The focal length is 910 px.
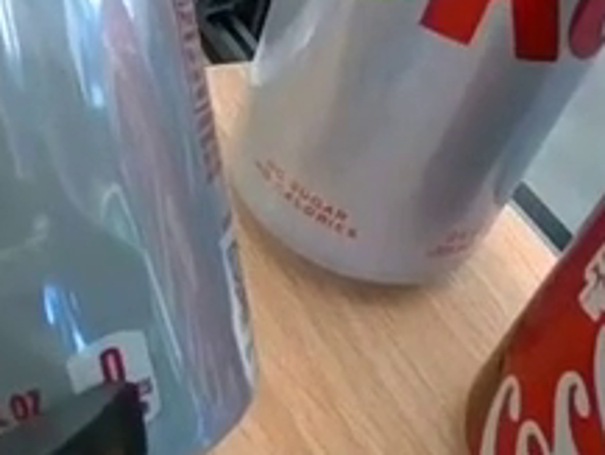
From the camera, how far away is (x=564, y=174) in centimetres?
189.0

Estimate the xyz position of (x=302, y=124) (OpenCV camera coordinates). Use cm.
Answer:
(0.0, -2.1, 18.9)

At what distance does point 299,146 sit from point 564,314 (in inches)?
2.75

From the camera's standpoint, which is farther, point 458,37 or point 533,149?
point 533,149

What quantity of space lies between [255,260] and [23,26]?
0.373 ft

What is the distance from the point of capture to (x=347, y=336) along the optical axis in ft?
0.652

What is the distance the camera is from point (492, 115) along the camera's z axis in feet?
0.565

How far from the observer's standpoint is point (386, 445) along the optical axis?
0.592 feet

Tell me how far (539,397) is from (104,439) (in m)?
0.086

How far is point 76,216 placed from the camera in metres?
0.107

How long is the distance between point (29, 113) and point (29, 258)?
0.017m

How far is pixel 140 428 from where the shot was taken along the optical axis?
107 mm

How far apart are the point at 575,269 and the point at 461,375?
0.187 feet

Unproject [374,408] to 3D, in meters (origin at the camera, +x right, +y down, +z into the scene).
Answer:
(0.015, 0.038, 0.186)

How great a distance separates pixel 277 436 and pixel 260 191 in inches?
2.29

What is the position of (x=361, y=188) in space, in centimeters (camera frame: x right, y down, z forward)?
(1.3, -0.8, 19.2)

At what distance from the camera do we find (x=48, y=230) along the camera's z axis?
0.105 metres

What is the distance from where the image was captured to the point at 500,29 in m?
0.158

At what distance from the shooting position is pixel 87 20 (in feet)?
0.336

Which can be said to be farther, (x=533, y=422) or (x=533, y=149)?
(x=533, y=149)
